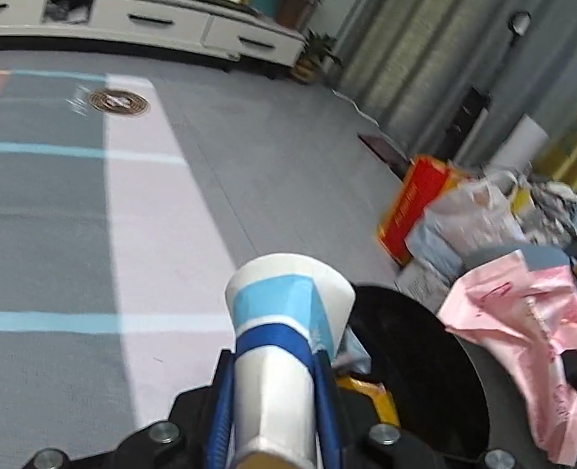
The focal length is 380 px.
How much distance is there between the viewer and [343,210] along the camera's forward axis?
142.5 centimetres

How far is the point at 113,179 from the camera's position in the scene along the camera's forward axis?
349 millimetres

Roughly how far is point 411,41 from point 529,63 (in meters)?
0.869

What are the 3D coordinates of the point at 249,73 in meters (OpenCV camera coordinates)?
(-0.231, -0.993, 2.199)

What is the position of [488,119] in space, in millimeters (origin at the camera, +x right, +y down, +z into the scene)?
(1120, -663, 1871)

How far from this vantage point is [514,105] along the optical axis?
1.734m

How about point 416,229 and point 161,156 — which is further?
point 416,229

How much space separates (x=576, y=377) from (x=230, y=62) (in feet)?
7.305

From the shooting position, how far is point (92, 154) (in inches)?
14.21

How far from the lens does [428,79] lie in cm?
218.2

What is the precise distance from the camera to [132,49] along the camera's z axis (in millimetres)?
1694

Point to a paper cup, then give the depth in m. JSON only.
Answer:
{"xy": [281, 358], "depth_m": 0.100}

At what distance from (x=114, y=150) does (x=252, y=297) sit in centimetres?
33.2

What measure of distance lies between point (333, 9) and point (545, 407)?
108.67 inches

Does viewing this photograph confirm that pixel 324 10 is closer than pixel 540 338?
No

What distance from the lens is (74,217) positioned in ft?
0.953

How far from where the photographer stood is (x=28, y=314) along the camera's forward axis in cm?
21.2

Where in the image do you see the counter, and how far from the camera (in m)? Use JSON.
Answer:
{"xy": [39, 215], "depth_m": 0.274}

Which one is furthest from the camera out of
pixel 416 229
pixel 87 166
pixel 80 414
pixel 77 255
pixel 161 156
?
pixel 416 229
